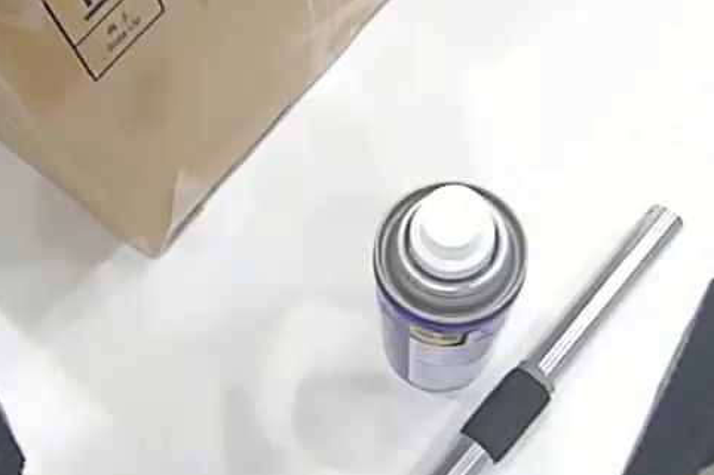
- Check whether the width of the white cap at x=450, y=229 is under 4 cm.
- yep
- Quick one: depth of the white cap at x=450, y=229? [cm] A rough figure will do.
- 19 cm
